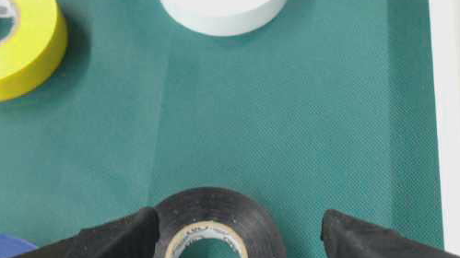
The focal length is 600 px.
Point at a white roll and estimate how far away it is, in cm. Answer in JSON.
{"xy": [231, 5], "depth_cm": 31.0}
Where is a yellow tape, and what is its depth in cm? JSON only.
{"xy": [2, 70], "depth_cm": 29.8}
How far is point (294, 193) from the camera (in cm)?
29.4
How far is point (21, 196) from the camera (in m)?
0.29
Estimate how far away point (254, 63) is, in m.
0.32
